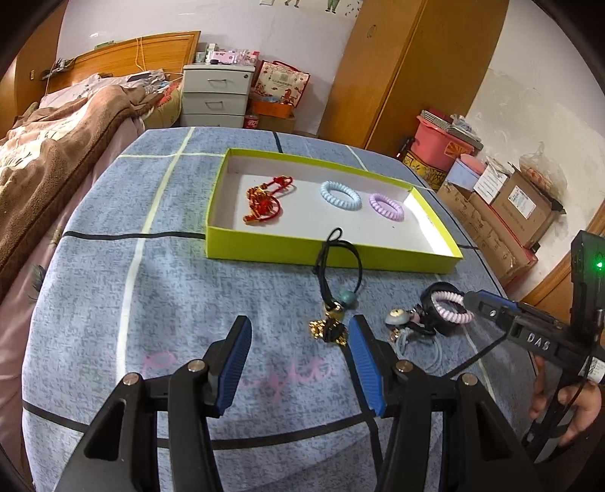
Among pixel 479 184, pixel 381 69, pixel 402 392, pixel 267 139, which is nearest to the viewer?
pixel 402 392

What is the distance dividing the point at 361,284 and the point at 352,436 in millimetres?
129

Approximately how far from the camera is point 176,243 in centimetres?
17.7

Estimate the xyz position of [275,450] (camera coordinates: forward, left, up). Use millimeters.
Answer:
(99, 13, -108)

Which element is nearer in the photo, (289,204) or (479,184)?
(289,204)

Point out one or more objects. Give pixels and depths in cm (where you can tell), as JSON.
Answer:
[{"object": "small bead trinket", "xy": [401, 318], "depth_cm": 16.9}, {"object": "yellow-green tray", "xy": [329, 258]}, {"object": "wooden wardrobe", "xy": [416, 68]}, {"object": "brown blanket", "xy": [57, 151]}, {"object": "blue coil tie", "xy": [340, 193]}, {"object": "black cord necklace", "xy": [340, 273]}]

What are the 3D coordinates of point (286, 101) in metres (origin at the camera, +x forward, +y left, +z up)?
(1.352, 0.090, 1.108)

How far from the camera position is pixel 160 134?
0.308m

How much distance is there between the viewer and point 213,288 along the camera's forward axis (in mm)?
162

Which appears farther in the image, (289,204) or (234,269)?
(289,204)

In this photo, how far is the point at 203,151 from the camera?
293 millimetres

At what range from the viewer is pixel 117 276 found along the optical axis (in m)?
0.139

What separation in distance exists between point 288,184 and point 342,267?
12.2 centimetres

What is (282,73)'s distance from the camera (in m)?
1.183

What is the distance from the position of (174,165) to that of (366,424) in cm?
33.7

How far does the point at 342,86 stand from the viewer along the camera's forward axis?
1.238m

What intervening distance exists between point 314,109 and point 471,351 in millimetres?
1892

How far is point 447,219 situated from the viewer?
1.180ft
